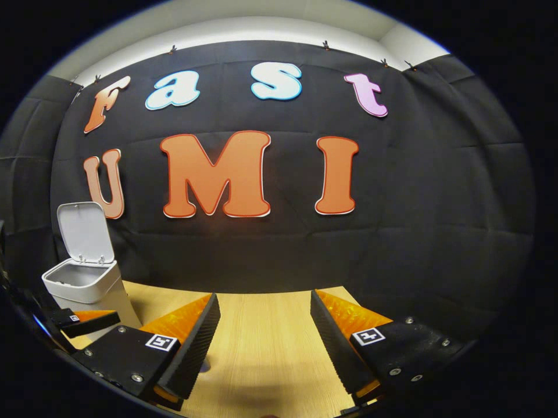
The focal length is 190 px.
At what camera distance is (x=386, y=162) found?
25.01 inches

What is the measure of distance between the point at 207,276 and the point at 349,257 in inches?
21.53

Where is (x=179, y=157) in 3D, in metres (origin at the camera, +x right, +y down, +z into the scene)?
(-0.316, -0.196, 0.519)

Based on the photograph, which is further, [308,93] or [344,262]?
[344,262]

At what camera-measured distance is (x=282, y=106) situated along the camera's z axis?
0.55 m

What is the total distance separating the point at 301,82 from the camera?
1.775 feet

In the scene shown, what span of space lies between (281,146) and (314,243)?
0.39 metres

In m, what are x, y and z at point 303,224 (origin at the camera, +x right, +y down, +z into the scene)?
(0.084, 0.060, 0.615)

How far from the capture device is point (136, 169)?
50.6 centimetres

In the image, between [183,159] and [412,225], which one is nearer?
[183,159]

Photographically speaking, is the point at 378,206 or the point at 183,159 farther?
the point at 378,206

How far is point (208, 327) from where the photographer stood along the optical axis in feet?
0.31

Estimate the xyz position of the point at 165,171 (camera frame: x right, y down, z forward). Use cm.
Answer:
(-37.2, -14.7, 52.4)

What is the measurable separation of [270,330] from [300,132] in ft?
2.35

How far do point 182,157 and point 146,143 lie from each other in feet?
0.58

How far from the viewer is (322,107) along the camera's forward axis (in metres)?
0.57

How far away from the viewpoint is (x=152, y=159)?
0.51m

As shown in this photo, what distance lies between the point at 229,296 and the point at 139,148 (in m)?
0.73

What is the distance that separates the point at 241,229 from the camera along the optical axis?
587 millimetres

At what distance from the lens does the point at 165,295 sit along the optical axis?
55.6cm

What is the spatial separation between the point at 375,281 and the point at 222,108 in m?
1.01
